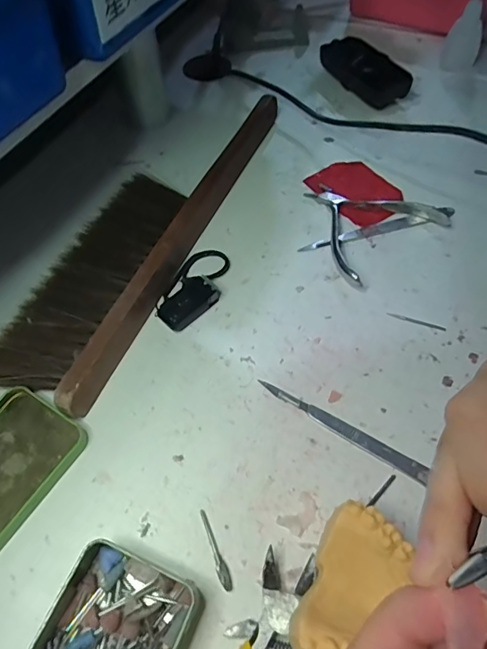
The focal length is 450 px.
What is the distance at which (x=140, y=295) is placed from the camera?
0.327m

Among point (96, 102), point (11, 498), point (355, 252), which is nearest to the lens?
point (11, 498)

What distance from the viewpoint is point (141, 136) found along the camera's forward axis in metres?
0.469

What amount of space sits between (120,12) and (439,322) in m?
0.293

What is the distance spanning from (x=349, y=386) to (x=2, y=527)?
0.231 metres

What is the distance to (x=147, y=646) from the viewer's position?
224mm

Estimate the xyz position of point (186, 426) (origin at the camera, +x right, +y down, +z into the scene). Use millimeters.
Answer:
(-38, 67, 297)

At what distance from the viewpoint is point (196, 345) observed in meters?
0.331

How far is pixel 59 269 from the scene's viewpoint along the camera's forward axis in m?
0.355

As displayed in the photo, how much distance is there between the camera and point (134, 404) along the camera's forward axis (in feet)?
1.010

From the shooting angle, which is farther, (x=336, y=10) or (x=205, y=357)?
(x=336, y=10)

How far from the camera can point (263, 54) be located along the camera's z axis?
1.849ft

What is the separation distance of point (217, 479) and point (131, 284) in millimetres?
152

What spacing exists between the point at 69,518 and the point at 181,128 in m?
0.394

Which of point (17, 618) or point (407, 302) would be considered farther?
point (407, 302)

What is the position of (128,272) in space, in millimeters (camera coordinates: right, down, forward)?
(-88, -40, 343)

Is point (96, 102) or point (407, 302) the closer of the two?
point (407, 302)

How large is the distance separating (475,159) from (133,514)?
1.330 ft

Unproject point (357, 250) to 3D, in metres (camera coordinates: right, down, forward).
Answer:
(0.094, -0.061, 0.372)

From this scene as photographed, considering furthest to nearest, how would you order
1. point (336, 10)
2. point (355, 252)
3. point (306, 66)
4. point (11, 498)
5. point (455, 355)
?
1. point (336, 10)
2. point (306, 66)
3. point (355, 252)
4. point (455, 355)
5. point (11, 498)

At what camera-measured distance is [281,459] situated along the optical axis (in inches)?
11.10

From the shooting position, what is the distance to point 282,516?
26.4cm

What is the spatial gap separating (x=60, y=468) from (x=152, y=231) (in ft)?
0.627
